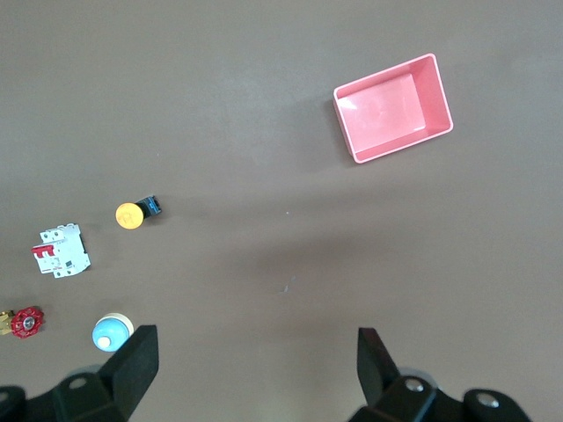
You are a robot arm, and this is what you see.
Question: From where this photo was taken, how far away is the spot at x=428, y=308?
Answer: approx. 0.600m

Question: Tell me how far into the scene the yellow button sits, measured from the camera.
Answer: approx. 0.489m

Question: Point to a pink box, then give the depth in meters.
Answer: x=403, y=143, 0.512m

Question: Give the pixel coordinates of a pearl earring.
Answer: not found

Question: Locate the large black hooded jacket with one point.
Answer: not found

